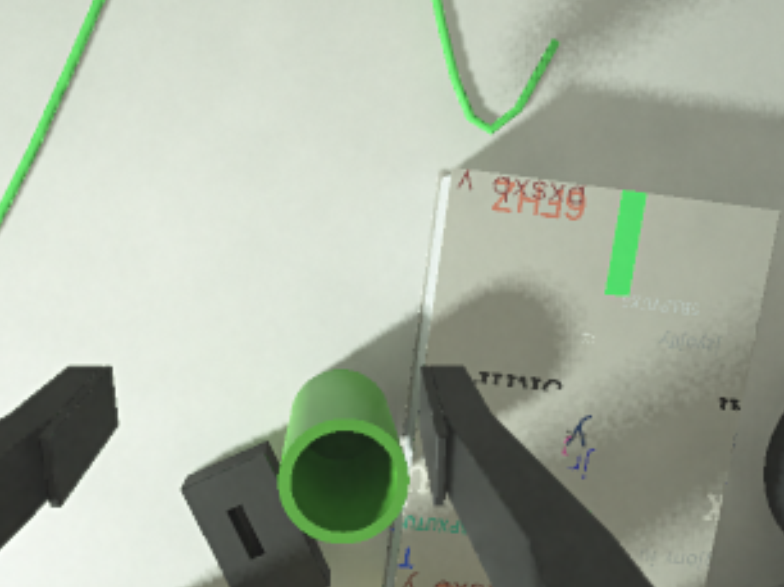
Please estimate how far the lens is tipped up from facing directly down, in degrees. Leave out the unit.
9
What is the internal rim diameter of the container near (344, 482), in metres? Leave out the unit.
0.032
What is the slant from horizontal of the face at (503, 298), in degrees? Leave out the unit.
0
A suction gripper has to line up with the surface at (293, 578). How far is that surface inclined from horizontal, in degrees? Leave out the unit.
0
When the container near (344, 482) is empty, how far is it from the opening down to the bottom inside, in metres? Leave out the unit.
0.058
